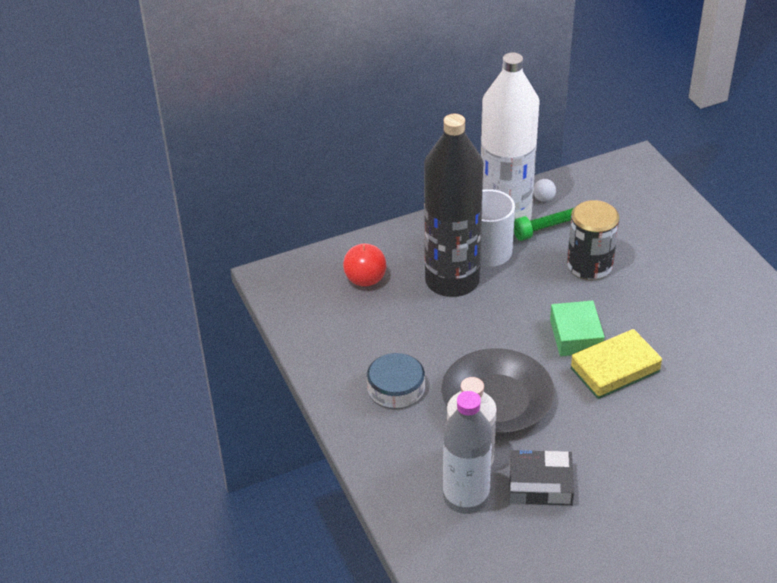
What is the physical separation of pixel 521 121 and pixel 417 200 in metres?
0.62

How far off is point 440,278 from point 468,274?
0.145ft

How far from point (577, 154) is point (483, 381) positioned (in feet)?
6.64

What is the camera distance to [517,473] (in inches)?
69.55

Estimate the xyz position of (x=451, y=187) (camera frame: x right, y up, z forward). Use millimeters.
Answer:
(92, 151, 1908)

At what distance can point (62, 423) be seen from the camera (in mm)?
3122

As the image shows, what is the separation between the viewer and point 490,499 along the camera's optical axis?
1.77m

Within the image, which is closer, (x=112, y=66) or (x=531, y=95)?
(x=531, y=95)

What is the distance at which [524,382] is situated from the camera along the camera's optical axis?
1.92m

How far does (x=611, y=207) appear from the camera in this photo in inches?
80.27

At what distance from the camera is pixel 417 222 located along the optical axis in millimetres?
2192

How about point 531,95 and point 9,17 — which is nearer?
point 531,95

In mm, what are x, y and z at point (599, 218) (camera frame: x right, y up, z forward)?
(326, 113, 2021)

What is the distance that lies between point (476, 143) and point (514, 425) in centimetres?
88.4

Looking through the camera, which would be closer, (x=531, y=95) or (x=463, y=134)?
(x=463, y=134)

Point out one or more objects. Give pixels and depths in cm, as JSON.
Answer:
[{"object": "sponge", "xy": [615, 363], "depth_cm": 190.8}, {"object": "bottle", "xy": [511, 135], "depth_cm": 203.5}]

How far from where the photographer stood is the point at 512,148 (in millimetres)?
2052

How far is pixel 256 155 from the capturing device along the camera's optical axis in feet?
7.80
